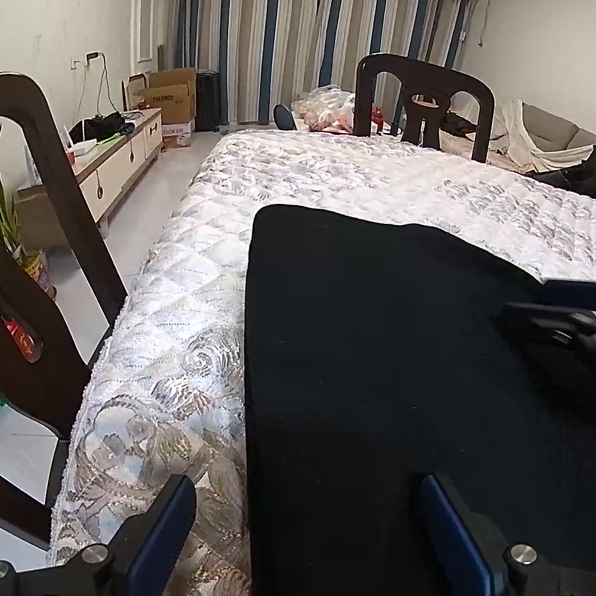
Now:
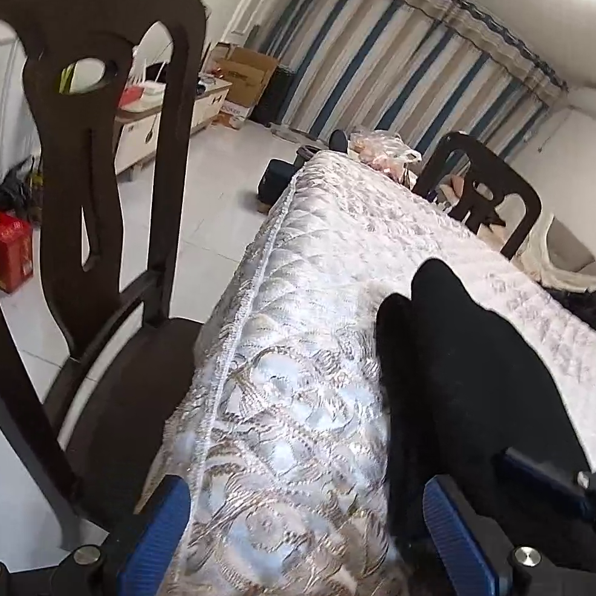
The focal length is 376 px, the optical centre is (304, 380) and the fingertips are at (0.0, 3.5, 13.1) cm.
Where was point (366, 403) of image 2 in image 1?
[218, 426]
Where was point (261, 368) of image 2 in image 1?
[96, 431]
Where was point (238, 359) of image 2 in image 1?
[86, 425]
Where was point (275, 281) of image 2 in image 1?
[124, 319]
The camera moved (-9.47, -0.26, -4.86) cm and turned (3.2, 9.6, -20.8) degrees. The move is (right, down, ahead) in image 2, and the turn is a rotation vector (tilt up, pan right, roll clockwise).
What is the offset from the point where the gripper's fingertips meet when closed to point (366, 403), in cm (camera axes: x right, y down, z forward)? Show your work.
In image 1: (218, 426)
Lens distortion: small
Without the rotation = (218, 426) rotated by (-3.2, -9.6, 20.8) degrees = (133, 403)
Parallax in x = 133 - 366 = -233 px
Pixels from centre = 133 - 304 = -171 px
Depth = (focal length * move right - pixels from centre * move ahead) / parallax = (376 * (-9.47) - (-171) * (-4.86)) / (-233) = (-3560.72 - 831.06) / (-233) = -4391.78 / (-233) = 18.8 cm
Right of the camera = (x - centre x) * depth / focal length = (366 - 304) * 18.8 / 376 = 3.1 cm
Down from the camera = (y - centre y) * depth / focal length = (403 - 380) * 18.8 / 376 = 1.2 cm
Offset = (right, down, depth) - fingertips = (3.1, 1.2, 18.8) - (0.0, 3.5, 13.1) = (3.1, -2.3, 5.7) cm
Between the fingers? no
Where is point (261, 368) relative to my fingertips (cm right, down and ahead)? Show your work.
In image 1: (96, 431)
Lens distortion: too large to triangulate
Depth by eye: about 17.3 cm
Right of the camera = (x - centre x) * depth / focal length = (261 - 304) * 17.3 / 376 = -2.0 cm
Down from the camera = (y - centre y) * depth / focal length = (368 - 380) * 17.3 / 376 = -0.6 cm
Offset = (right, down, depth) - fingertips = (-2.0, -0.6, 17.3) - (0.0, 3.5, 13.1) = (-2.0, -4.1, 4.2) cm
Between the fingers? no
